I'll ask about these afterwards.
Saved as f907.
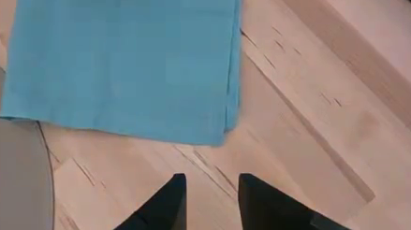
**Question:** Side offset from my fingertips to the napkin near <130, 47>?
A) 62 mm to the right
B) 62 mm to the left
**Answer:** B

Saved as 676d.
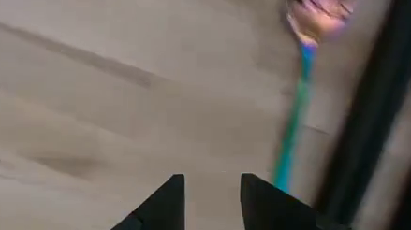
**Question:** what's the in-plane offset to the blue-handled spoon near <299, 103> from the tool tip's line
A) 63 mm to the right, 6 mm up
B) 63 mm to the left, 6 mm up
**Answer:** A

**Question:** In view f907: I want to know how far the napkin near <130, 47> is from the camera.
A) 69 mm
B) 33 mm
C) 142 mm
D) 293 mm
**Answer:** D

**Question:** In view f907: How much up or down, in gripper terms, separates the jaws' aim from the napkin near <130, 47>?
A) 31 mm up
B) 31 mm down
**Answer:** A

